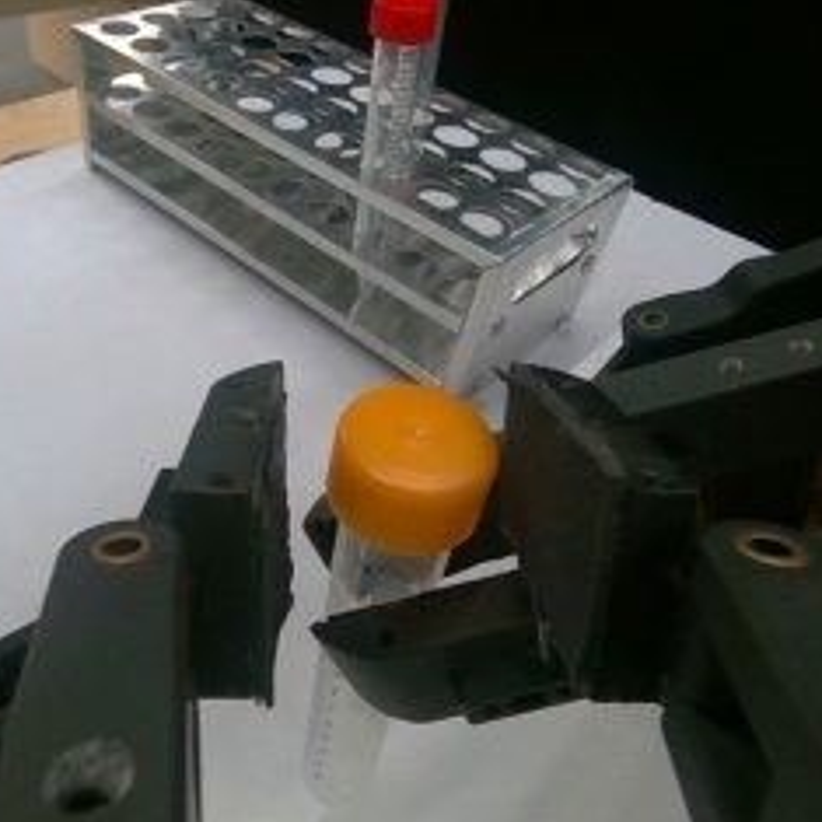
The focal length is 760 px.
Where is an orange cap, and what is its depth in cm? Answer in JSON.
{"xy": [414, 463], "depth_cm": 9.1}
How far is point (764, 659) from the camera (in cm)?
5.6
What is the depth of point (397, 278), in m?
0.28
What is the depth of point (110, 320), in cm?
31.5
